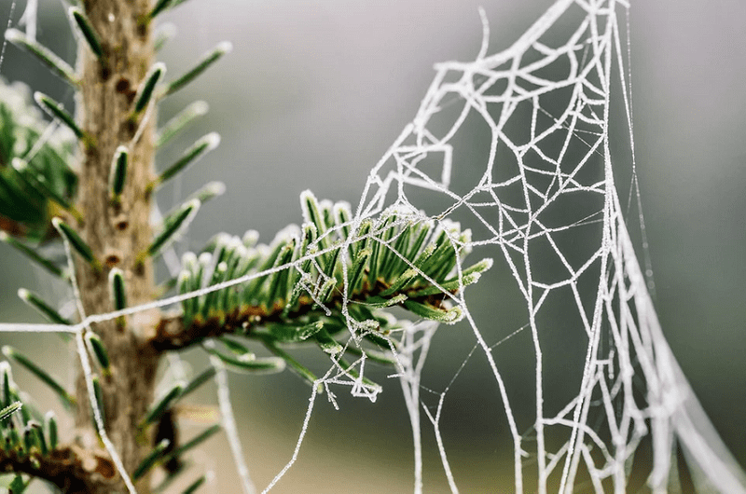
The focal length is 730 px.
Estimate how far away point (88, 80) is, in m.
0.136
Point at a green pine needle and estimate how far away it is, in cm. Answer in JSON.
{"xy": [199, 67], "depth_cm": 13.5}
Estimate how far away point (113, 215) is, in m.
0.135
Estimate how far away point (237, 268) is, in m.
0.126
